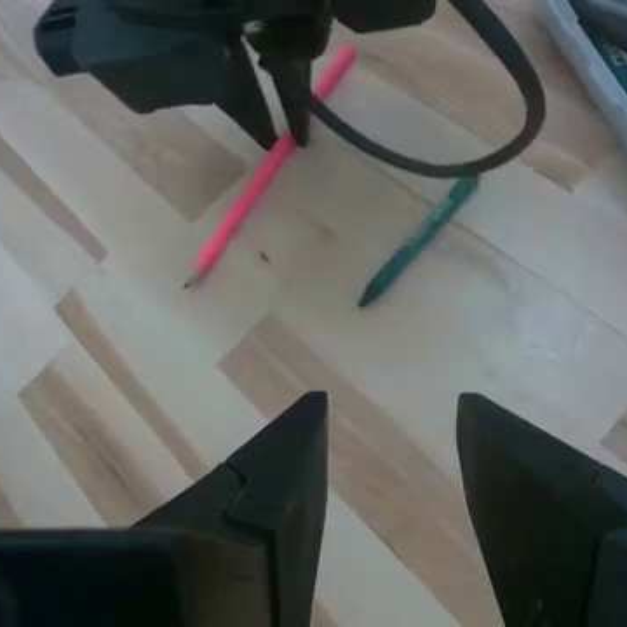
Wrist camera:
Leave the rightmost of the two items and take the other. Which one gets taken, the green pen near (417, 235) or the pink pen near (242, 202)?
a) the green pen
b) the pink pen
b

In standard image coordinates, is the x value of the green pen near (417, 235) less than half the image width?
a) yes
b) no
b

